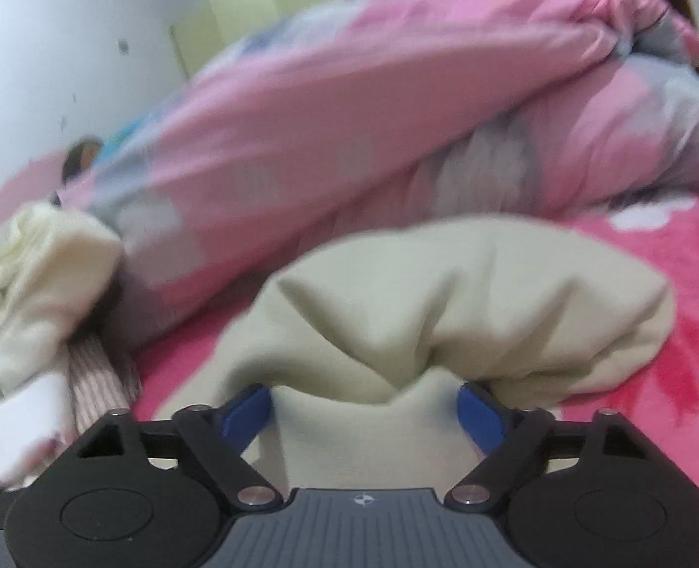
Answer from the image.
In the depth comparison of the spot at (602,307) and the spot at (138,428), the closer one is the spot at (138,428).
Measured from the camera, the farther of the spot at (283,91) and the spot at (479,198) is the spot at (479,198).
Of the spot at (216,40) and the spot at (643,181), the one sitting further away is the spot at (216,40).
